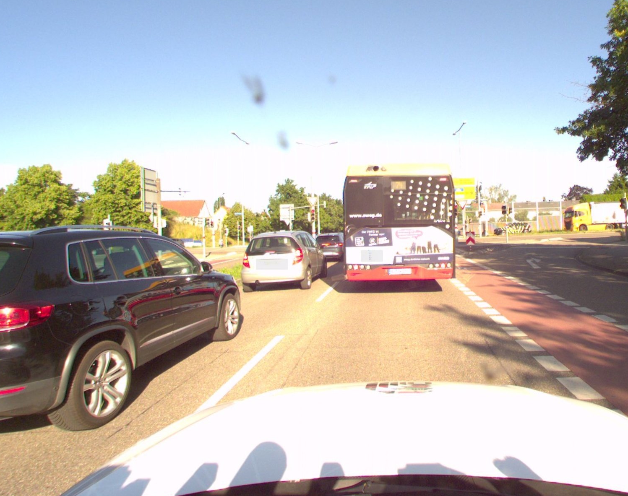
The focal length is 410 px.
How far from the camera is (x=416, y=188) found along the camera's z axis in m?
8.84

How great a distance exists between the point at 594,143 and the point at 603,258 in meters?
5.12

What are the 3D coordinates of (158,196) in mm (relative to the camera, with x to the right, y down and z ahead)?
(-11887, -4193, 35479)

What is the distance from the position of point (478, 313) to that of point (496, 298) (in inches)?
61.8

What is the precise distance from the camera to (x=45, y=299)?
359 cm

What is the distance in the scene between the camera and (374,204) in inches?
355

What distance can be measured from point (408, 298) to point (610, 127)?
8663 millimetres

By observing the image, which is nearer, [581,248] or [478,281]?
[478,281]

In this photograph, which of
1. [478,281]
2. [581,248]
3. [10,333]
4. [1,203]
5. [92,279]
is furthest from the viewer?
[1,203]

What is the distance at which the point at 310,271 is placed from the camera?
1123 cm

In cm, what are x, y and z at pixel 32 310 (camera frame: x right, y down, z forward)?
(-192, 43, 336)

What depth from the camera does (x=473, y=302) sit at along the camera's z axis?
26.0 ft

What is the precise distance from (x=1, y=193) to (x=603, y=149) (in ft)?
260

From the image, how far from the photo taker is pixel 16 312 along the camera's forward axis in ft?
11.3

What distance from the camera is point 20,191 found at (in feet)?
205

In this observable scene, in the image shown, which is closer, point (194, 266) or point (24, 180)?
point (194, 266)

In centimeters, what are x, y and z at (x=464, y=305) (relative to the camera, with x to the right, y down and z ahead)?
(299, 113, 761)

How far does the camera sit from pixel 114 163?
205ft

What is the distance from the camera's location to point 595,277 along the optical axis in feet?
34.9

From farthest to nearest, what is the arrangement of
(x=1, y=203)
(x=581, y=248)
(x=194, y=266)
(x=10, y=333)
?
(x=1, y=203), (x=581, y=248), (x=194, y=266), (x=10, y=333)

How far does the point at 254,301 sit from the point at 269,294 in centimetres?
106

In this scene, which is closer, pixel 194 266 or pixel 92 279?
pixel 92 279

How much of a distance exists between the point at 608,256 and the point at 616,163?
178 inches
